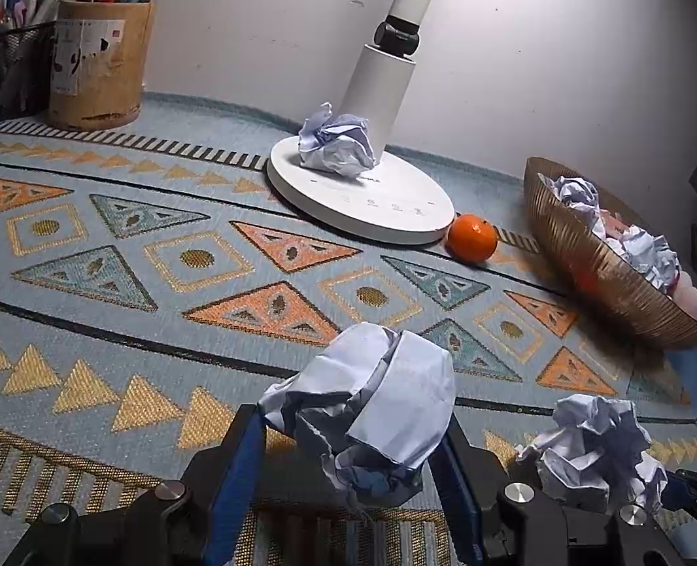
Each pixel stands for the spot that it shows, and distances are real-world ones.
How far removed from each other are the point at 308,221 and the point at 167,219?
0.094 metres

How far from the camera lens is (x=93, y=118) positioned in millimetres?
282

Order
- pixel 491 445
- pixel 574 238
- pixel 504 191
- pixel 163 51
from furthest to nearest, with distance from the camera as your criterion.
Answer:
pixel 504 191 > pixel 163 51 > pixel 574 238 > pixel 491 445

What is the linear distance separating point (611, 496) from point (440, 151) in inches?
14.51

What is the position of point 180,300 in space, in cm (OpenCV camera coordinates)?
(-8.1, 0.8, 18.1)

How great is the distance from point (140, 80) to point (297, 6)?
6.35 inches

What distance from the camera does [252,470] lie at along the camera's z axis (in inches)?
3.64

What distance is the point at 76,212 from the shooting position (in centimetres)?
20.3

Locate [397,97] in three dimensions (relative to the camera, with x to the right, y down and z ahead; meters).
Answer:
(0.040, -0.152, 0.302)

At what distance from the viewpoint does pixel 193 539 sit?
0.060 m

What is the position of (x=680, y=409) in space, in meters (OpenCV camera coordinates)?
(0.298, 0.105, 0.253)

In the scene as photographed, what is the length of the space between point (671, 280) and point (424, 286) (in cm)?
24.2

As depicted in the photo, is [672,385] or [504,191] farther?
[504,191]

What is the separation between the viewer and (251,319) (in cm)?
18.8

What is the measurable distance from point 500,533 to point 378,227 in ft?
0.717

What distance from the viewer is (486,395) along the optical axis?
0.646 feet

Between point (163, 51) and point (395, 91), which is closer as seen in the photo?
point (395, 91)

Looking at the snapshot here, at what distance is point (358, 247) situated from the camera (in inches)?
10.43

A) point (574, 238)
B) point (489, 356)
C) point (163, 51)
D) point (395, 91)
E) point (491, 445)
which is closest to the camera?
point (491, 445)

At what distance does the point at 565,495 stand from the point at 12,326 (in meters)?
0.248

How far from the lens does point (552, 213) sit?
0.284m

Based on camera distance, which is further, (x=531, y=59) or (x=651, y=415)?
(x=531, y=59)

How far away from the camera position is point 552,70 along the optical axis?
1.142ft
